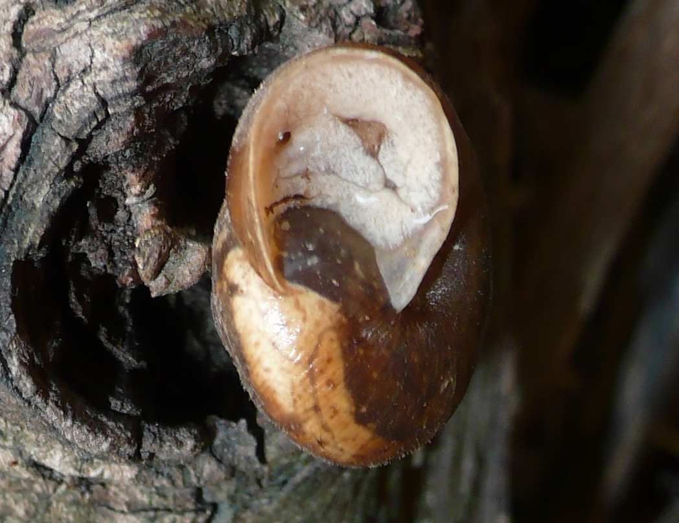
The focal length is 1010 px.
Tell me if the spot at 366,411 is beyond 4.1 cm from the camera. -> Yes.
Tell me if the spot at 334,202 is beyond 4 cm from the camera. -> Yes.
Tell me if the snail shell seen at 352,255 is beyond 3 cm from the camera. -> Yes.
Tell me if the spot at 168,274 is beyond 9 cm from the camera. -> No.
Tell me if the spot at 127,433 is beyond 3 cm from the camera. -> Yes.
What is the true 3D distance from the spot at 127,433 to the snail shell seen at 352,255 (centimeters)? Just the number. -> 1.9
How far do you reckon the spot at 168,274 is from the spot at 366,411 (centimeters)? Just the number. -> 1.5
